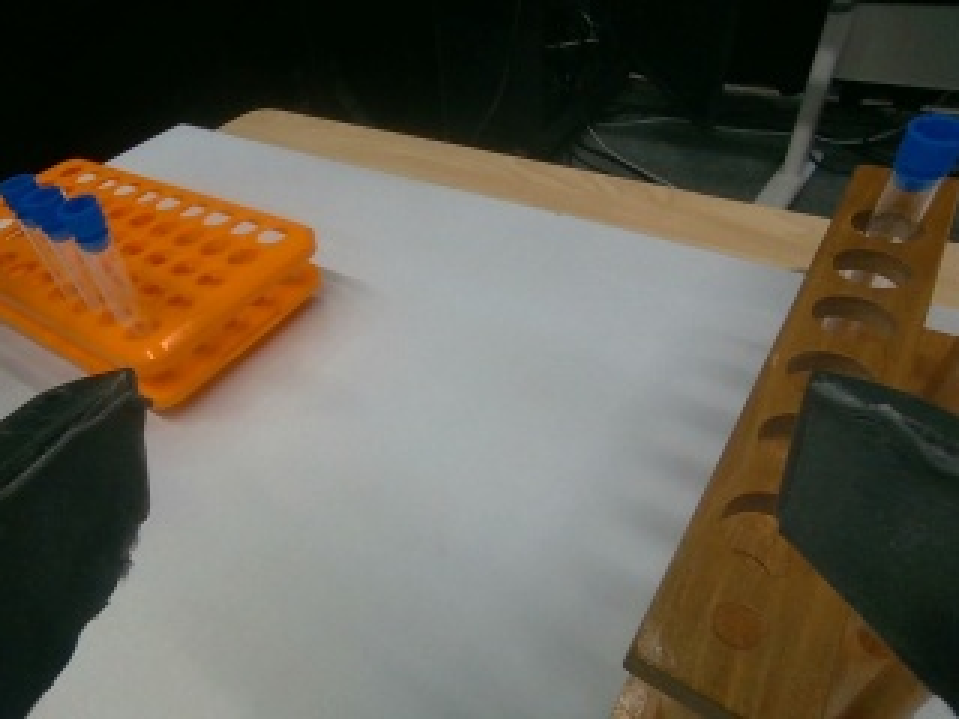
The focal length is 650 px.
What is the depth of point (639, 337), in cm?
32.9
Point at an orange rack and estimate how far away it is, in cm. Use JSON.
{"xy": [217, 259], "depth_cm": 34.3}
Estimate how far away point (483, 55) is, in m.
1.454
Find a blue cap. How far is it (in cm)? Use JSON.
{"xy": [939, 133], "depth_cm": 20.2}
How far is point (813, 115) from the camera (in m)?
1.414
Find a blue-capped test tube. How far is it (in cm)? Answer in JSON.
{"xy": [79, 214], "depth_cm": 25.5}
